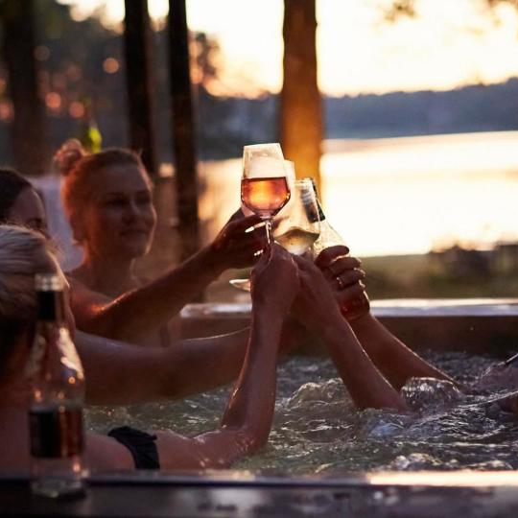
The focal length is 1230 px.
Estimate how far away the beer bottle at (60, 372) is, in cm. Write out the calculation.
Edges: (53, 274), (56, 499)
True size ≈ 31.8 cm
Size in pixels = √((56 - 53)² + (499 - 274)²) = 225 px
Depth = focal length · true size / size in pixels = 1230 · 31.8 / 225 = 173.8 cm
